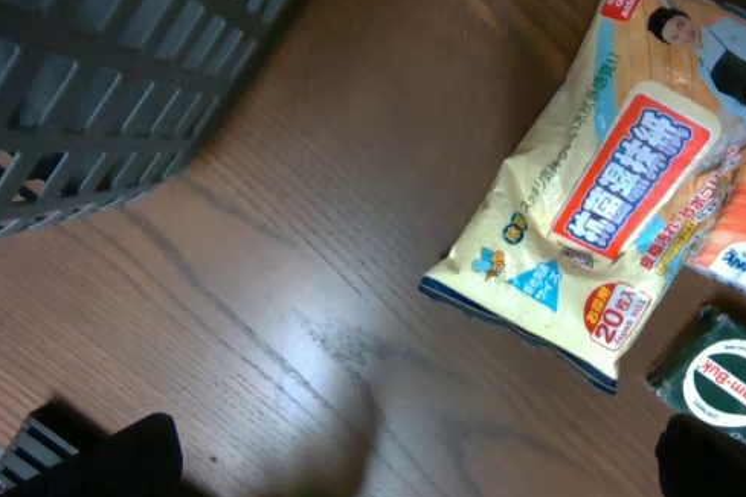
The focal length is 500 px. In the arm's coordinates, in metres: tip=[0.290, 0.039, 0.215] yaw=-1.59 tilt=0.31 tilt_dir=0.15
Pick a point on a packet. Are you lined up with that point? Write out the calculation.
Packet: pixel (682, 87)
Where the gripper would land: (430, 277)
Error right in the image ~ 0.123 m
Error up in the image ~ 0.100 m
Image right, in the arm's axes = (cos(yaw), sin(yaw)) = (cos(-1.59), sin(-1.59)) = (-0.019, -1.000)
Image up, in the arm's axes = (-sin(yaw), cos(yaw)) = (1.000, -0.019)
Move = error right * image right + error up * image up = 0.123 * (-0.019, -1.000) + 0.100 * (1.000, -0.019) = (0.098, -0.125) m
Target = tip + move = (0.290, 0.039) + (0.098, -0.125) = (0.388, -0.086) m
Distance to move = sqrt(0.098**2 + (-0.125)**2) = 0.159 m
Lined up (within 0.02 m)? 0.159 >= 0.02, so no
